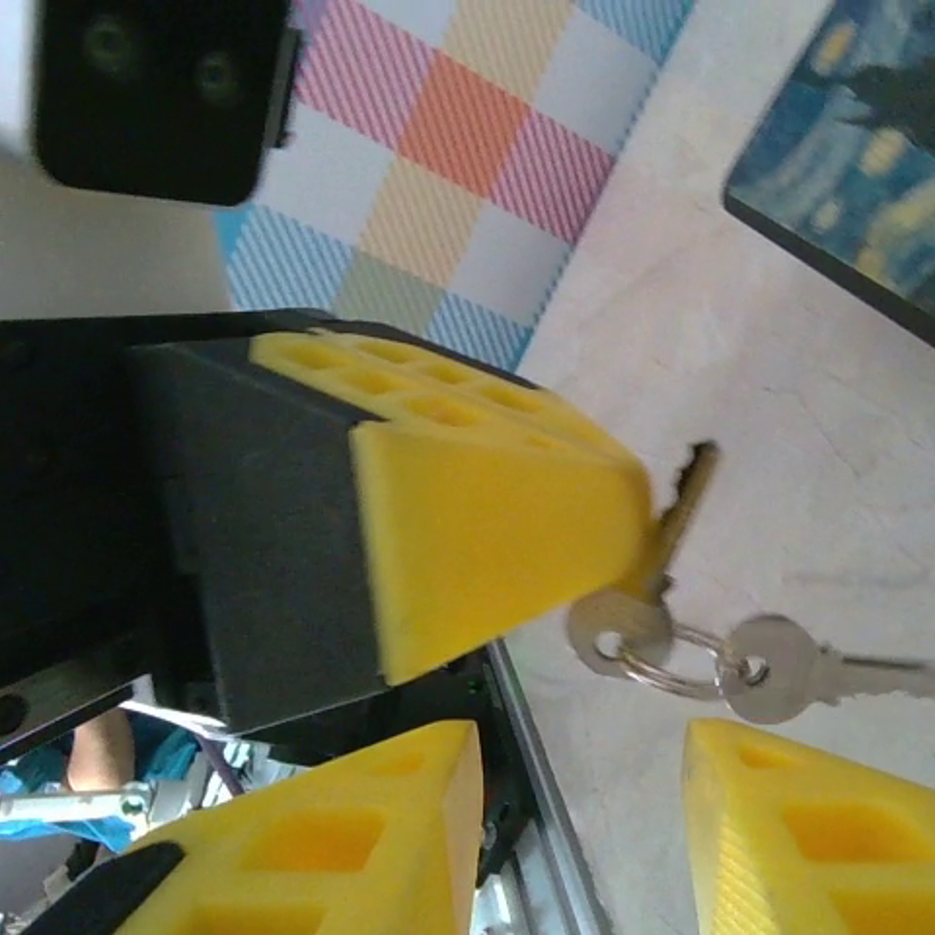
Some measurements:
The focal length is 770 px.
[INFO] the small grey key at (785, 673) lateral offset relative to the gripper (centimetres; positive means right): 3.0
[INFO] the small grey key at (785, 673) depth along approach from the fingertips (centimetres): 1.8
